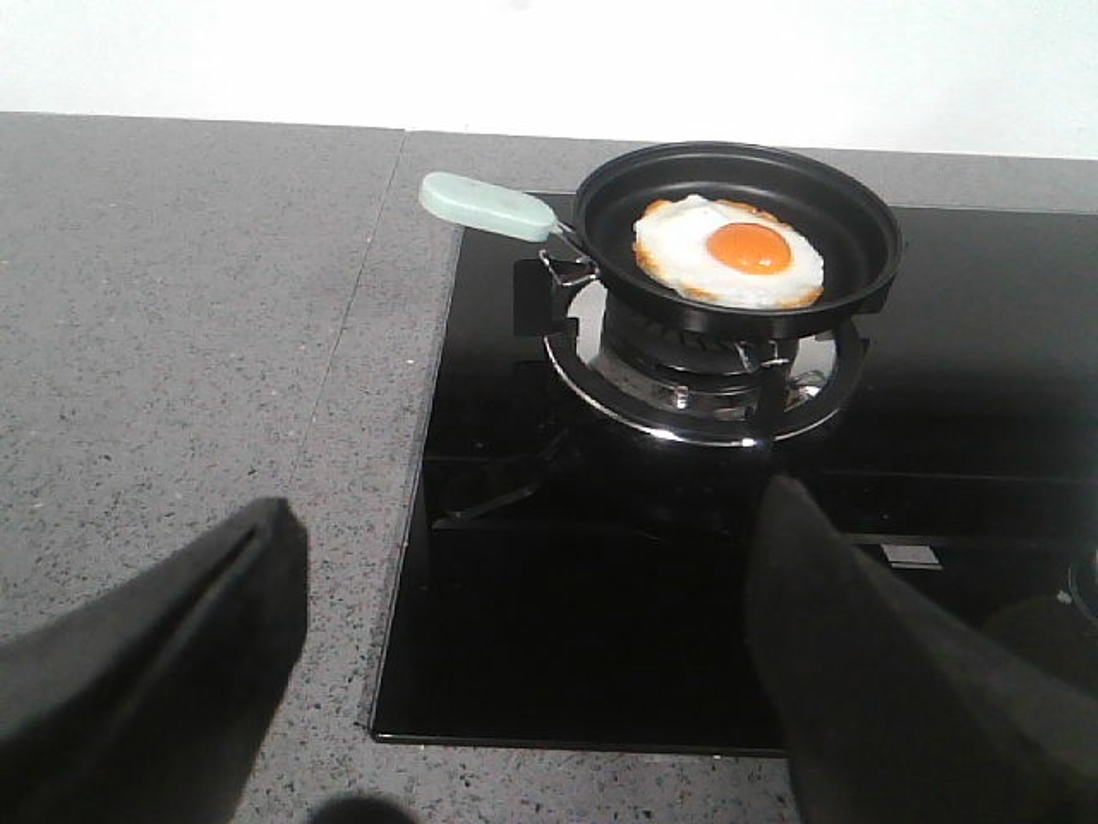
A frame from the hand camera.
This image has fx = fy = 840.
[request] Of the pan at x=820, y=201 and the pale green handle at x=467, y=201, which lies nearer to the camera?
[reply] The pale green handle
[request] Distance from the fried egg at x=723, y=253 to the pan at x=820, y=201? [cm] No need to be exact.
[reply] 8cm
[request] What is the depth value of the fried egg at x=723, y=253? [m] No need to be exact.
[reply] 0.42m
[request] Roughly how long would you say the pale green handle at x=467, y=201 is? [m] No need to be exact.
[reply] 0.06m
